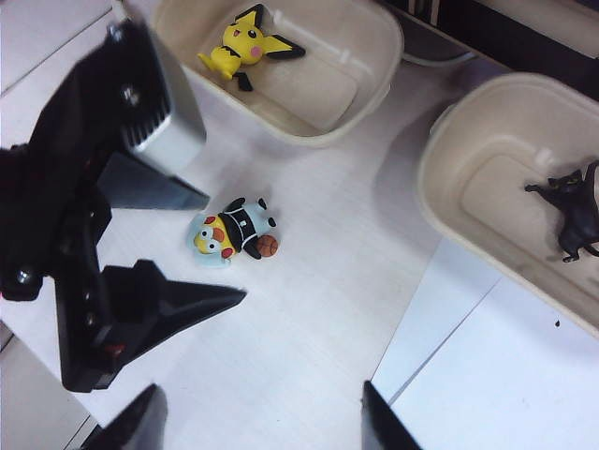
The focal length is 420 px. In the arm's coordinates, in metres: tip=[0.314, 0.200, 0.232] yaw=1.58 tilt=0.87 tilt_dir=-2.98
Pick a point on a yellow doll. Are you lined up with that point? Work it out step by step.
Yellow doll: at (245, 45)
Spot straight below the gripper: (347, 371)
Gap right in the image ≈ -0.077 m
Gap up in the image ≈ 0.245 m
Image right, in the arm's axes = (cos(yaw), sin(yaw)) = (cos(1.58), sin(1.58)) = (-0.009, 1.000)
Image up, in the arm's axes = (-sin(yaw), cos(yaw)) = (-1.000, -0.009)
Move = gap right × image right + gap up × image up = -0.077 × (-0.009, 1.000) + 0.245 × (-1.000, -0.009) = (-0.244, -0.079) m
New position = tip + move = (0.314, 0.200) + (-0.244, -0.079) = (0.070, 0.121) m
Length of the move = √((-0.244)² + (-0.079)²) = 0.256 m
Lined up (within 0.02 m)? 0.256 ≥ 0.02, so no
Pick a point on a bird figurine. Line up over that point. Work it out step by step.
Bird figurine: at (236, 234)
Spot straight below the gripper: (347, 371)
Gap right in the image ≈ -0.072 m
Gap up in the image ≈ 0.087 m
Image right, in the arm's axes = (cos(yaw), sin(yaw)) = (cos(1.58), sin(1.58)) = (-0.009, 1.000)
Image up, in the arm's axes = (-sin(yaw), cos(yaw)) = (-1.000, -0.009)
Move = gap right × image right + gap up × image up = -0.072 × (-0.009, 1.000) + 0.087 × (-1.000, -0.009) = (-0.086, -0.073) m
New position = tip + move = (0.314, 0.200) + (-0.086, -0.073) = (0.228, 0.127) m
Length of the move = √((-0.086)² + (-0.073)²) = 0.113 m
Lined up to begin with (within 0.02 m)? 0.113 ≥ 0.02, so no
